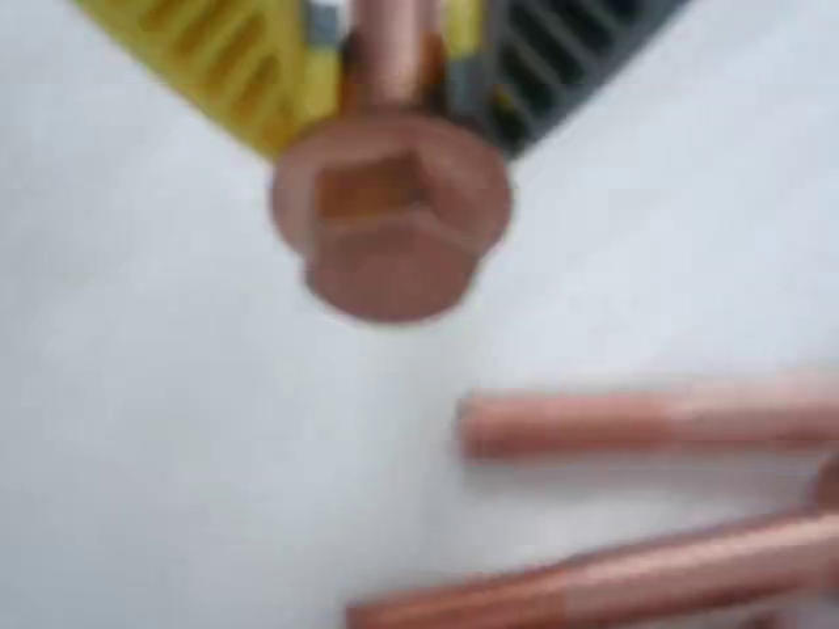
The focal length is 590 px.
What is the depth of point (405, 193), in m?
0.067
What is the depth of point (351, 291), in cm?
7.6
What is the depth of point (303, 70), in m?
0.073
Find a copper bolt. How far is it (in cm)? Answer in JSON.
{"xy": [781, 413], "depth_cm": 17.0}
